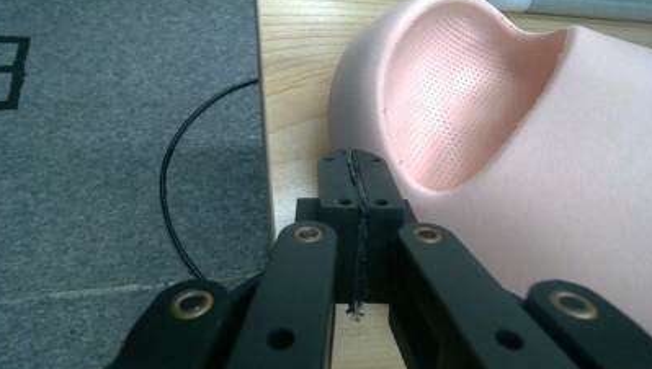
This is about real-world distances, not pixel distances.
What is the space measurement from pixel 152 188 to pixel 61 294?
26.4 centimetres

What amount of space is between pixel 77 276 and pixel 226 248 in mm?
288

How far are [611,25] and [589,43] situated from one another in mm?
148

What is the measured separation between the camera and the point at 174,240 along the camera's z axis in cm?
75.2

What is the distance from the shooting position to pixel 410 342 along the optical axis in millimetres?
74

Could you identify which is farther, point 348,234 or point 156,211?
point 156,211

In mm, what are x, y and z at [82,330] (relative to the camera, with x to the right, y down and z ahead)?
(-461, 277, 663)

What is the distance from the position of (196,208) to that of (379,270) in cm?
76.6

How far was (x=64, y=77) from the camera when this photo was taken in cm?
84.6

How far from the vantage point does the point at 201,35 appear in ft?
3.199

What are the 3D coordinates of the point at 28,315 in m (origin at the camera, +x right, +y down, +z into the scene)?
(-0.557, 0.246, 0.656)

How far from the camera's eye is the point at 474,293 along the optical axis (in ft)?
0.197

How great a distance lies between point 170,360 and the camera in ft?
0.164

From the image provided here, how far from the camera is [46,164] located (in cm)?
76.2

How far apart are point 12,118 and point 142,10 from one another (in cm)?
42.5

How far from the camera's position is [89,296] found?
2.249 ft

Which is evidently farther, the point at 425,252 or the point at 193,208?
the point at 193,208

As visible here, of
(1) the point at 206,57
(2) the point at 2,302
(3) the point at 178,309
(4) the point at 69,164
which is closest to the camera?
(3) the point at 178,309

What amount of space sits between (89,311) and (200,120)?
0.473 m

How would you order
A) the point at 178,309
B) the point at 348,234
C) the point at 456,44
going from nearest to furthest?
the point at 178,309
the point at 348,234
the point at 456,44

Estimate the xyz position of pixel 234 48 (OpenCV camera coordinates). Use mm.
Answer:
(-253, -378, 981)

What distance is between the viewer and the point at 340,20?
0.167 metres

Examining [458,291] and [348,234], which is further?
[348,234]
